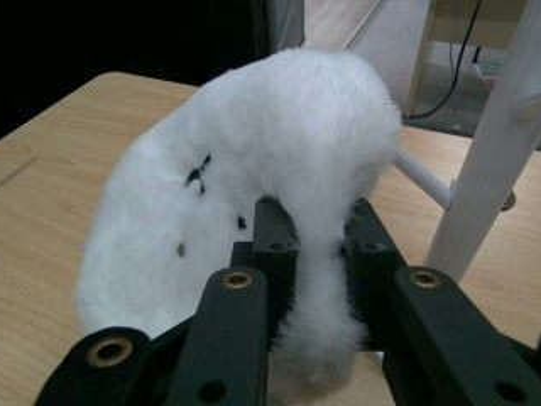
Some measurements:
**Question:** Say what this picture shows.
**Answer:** It shows a black gripper holding a furry white plush on a wooden-looking table.

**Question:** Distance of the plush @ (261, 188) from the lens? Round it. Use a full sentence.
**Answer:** The plush @ (261, 188) is at a depth of 0.11 m.

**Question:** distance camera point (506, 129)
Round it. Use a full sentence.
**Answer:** From the viewpoint of this photo, point (506, 129) is 0.12 m away.

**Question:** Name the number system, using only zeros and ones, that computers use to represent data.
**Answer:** Binary

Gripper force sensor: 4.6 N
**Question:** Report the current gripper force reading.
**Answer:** The gripper force reading is 4.6 N.

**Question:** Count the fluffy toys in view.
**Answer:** Just one

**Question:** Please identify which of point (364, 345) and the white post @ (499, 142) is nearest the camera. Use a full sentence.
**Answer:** The nearer to the camera, of point (364, 345) and the white post @ (499, 142), is point (364, 345).

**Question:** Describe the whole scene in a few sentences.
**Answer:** A black two-jawed gripper is pinching part of a white, fluffy plush toy with a few small dark marks on it. The toy rests on a light wood-grain tabletop. A pale metal frame stands on the right, and a dark cable hangs in the background.

